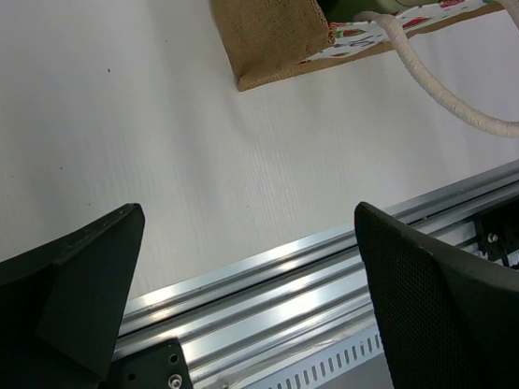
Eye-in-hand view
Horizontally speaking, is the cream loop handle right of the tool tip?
Yep.
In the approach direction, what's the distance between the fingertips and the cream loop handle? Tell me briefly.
0.088 m in the pointing direction.
